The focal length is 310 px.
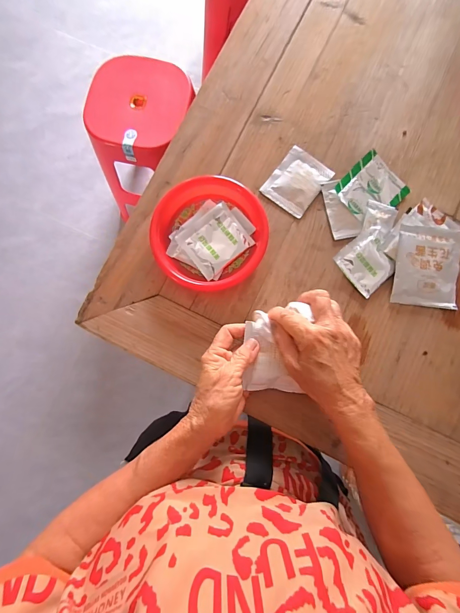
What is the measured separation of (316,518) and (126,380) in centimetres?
111.4

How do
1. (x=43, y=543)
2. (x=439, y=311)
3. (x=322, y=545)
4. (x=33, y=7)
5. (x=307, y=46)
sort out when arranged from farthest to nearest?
(x=33, y=7)
(x=307, y=46)
(x=439, y=311)
(x=43, y=543)
(x=322, y=545)

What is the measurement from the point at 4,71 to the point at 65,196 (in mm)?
710

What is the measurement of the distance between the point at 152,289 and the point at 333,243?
0.785 feet

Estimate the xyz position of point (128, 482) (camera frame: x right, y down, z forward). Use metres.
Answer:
(-0.098, 0.169, 0.298)

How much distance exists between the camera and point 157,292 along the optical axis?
40.0 centimetres

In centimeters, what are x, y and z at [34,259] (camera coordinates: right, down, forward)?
(-80.3, -19.5, 127.4)

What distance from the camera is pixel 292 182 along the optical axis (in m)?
0.405

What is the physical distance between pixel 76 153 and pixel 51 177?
148 millimetres

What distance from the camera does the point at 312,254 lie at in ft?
1.307

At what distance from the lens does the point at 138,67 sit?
83.3 centimetres

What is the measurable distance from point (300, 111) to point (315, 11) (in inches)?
6.05

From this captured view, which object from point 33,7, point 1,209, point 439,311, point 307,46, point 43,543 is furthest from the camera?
point 33,7

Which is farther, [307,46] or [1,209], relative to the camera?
[1,209]

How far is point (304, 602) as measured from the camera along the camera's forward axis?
19.0 centimetres

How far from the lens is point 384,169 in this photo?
1.319ft

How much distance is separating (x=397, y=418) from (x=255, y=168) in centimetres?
35.9

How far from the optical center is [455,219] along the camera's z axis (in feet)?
1.283

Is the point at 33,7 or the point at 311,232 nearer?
the point at 311,232

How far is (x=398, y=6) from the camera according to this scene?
43.8 centimetres

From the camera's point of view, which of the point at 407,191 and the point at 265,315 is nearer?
the point at 265,315

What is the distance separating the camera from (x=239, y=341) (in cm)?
37.6

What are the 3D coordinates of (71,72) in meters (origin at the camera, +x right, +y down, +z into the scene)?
(-0.712, -1.049, 1.393)
